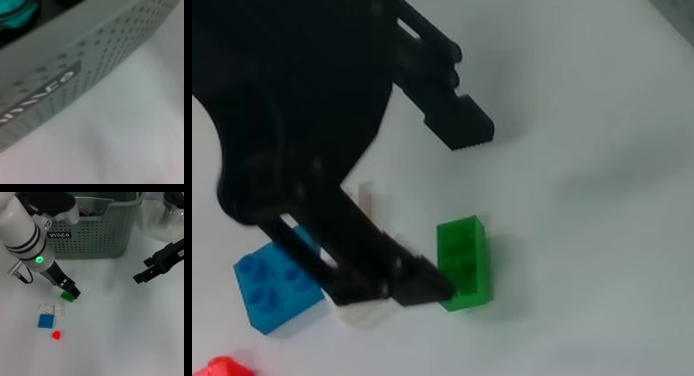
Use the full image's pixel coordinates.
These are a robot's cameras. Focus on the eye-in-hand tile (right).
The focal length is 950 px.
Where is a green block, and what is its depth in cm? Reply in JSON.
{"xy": [465, 263], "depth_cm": 33.6}
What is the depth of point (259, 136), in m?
0.234
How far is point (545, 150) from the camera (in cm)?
36.1
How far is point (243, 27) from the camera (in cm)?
22.1
